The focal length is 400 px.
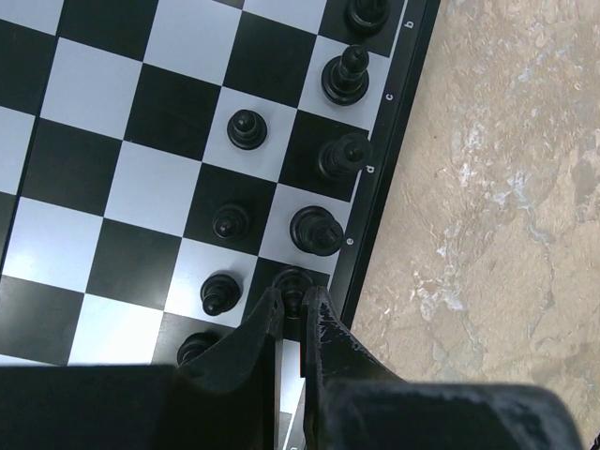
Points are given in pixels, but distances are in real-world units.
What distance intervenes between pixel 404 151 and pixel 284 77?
6.5cm

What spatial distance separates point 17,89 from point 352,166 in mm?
132

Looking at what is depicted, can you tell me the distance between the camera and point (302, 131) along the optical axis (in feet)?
0.55

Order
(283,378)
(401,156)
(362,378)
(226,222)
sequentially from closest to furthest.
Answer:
(362,378), (283,378), (226,222), (401,156)

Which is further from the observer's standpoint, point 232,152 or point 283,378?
point 232,152

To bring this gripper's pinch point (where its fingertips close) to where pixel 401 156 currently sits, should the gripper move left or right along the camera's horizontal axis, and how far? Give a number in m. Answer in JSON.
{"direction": "right", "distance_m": 0.047}

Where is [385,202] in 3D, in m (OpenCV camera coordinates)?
(0.041, -0.011, 0.188)

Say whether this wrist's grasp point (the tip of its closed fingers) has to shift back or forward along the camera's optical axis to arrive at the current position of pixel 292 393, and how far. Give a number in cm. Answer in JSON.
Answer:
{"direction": "back", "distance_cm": 10.8}

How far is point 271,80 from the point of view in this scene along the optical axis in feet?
0.54

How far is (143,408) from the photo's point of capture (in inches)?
1.27

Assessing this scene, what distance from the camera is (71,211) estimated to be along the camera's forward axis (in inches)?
6.41

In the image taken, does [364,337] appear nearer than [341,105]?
No

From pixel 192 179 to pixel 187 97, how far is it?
32mm

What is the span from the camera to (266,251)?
0.17 m

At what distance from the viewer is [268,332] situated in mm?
99

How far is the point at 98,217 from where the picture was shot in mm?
164

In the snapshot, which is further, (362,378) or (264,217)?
(264,217)

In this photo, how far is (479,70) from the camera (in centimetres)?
18.7

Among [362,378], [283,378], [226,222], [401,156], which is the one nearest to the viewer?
[362,378]

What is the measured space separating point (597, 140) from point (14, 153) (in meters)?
0.26

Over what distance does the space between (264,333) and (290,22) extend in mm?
126

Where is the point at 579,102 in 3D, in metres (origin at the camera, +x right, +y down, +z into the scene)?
(0.139, -0.061, 0.191)

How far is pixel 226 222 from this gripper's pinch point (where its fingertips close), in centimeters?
4.2

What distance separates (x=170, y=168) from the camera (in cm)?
16.4

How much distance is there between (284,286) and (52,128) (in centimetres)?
10.9

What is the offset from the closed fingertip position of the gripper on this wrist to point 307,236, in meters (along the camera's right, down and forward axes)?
(0.002, -0.022, 0.005)

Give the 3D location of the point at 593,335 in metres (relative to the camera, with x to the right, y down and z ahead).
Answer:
(0.153, 0.057, 0.199)
